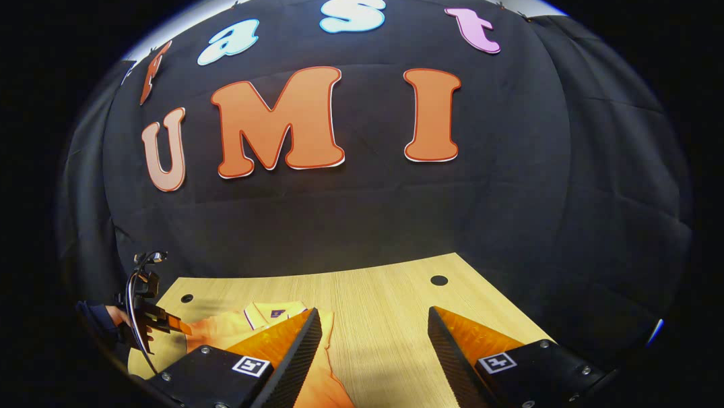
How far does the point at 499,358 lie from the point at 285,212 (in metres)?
0.558

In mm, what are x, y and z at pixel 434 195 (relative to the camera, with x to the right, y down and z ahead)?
(201, -28, 575)

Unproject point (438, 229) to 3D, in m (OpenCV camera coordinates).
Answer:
(0.231, 0.086, 0.623)

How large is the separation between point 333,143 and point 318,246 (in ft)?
1.055

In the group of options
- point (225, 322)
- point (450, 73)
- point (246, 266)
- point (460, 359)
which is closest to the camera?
point (460, 359)

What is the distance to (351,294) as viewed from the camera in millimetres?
527

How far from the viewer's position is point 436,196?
0.576m

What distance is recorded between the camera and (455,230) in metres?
0.634

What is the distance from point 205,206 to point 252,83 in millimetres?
399

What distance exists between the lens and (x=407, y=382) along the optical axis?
0.234 m

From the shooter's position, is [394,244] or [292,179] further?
[394,244]

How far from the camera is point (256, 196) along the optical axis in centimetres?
51.9

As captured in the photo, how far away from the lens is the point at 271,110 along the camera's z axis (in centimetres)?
43.8

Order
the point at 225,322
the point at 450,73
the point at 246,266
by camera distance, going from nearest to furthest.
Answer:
the point at 225,322 < the point at 450,73 < the point at 246,266

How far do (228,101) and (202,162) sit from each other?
19.7cm

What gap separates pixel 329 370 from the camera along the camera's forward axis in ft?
0.881

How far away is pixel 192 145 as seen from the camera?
44.0 cm

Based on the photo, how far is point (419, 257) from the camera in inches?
25.96

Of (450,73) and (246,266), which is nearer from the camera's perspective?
(450,73)

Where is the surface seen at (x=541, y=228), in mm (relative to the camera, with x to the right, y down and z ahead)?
(544, 70, 486)

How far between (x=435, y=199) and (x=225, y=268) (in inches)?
28.03

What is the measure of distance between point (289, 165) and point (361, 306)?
0.427m

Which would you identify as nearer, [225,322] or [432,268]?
[225,322]
